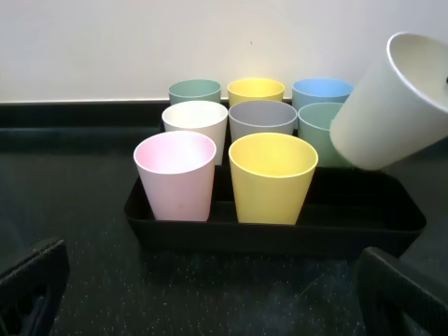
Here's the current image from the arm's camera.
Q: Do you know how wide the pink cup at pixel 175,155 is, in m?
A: About 0.065 m.
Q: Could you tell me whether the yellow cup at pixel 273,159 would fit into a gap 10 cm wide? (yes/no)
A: Yes.
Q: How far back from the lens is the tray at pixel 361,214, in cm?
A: About 31.2 cm.
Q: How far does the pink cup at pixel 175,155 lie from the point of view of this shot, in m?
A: About 0.300 m.
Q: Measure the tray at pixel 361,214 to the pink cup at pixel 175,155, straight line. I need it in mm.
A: About 202 mm.
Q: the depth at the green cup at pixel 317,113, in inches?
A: About 13.2 in.
